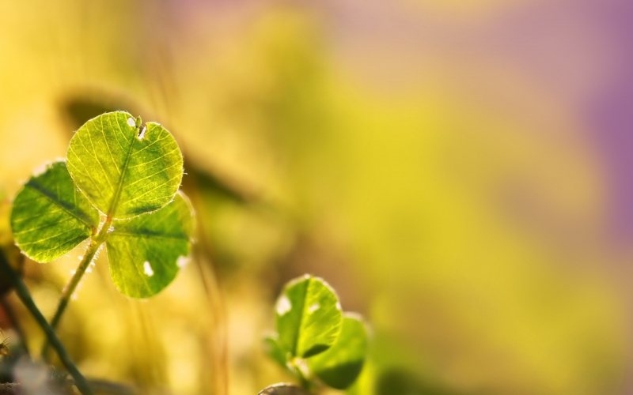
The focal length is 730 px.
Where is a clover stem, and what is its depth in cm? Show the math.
Position in the image: (77, 279)
Edge pixels: (42, 358), (108, 216)
Size in the image = sqrt((108 - 42)^2 + (358 - 216)^2) = 157 px
Real size: about 1.5 cm
Distance = focal length * real size / size in the image = 730 * 1.5 / 157 = 7.0 cm
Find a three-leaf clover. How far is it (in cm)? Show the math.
Position in the image: (111, 203)
Edge pixels: (22, 189), (191, 217)
Size in the image = sqrt((191 - 22)^2 + (217 - 189)^2) = 171 px
Real size: about 1.7 cm
Distance = focal length * real size / size in the image = 730 * 1.7 / 171 = 7.3 cm
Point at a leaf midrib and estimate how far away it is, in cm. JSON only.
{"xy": [122, 178], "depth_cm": 7.0}
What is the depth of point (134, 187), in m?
0.070
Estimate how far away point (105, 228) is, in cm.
7.2
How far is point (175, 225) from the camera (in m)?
0.076
